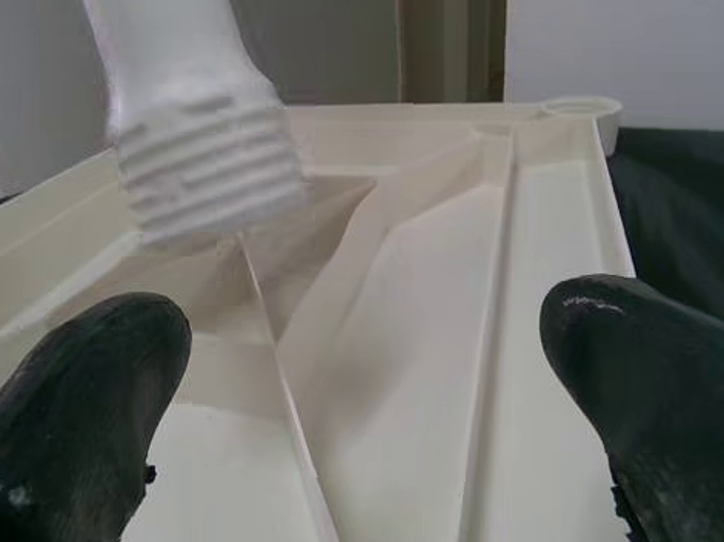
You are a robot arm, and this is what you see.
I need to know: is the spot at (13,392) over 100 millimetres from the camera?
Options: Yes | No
No
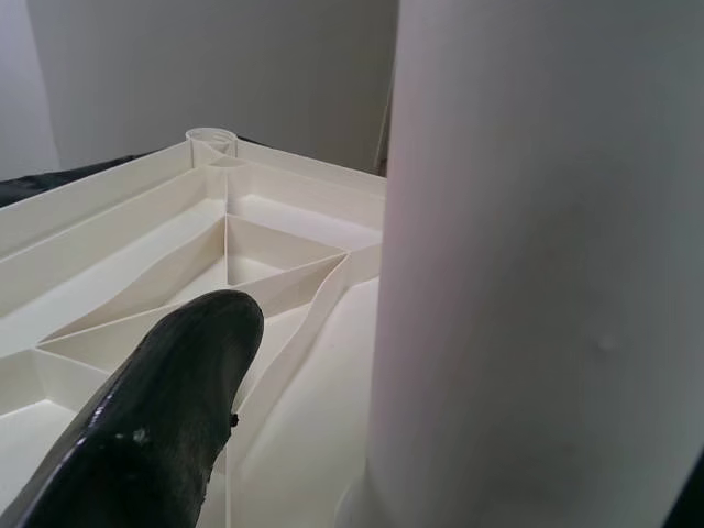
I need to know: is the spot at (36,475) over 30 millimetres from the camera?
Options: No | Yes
Yes
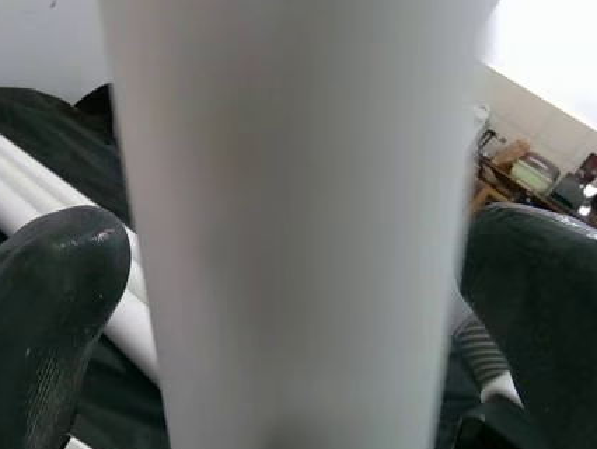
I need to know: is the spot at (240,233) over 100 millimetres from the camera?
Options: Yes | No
No
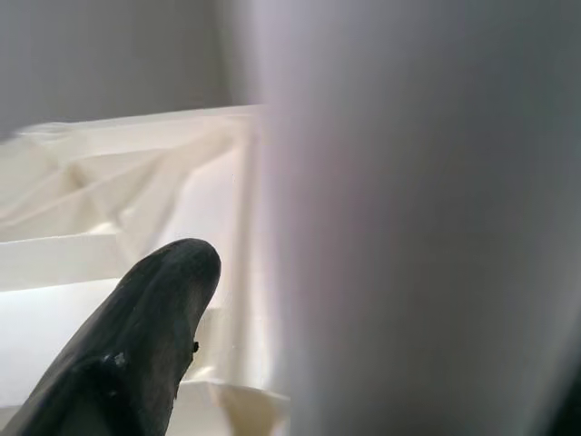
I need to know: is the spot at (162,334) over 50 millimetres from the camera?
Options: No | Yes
Yes
